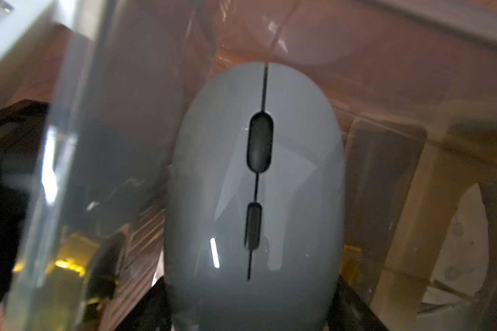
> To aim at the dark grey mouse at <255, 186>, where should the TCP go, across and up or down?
right 0.0 cm, up 4.9 cm
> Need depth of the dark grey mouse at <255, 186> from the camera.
7.1 cm
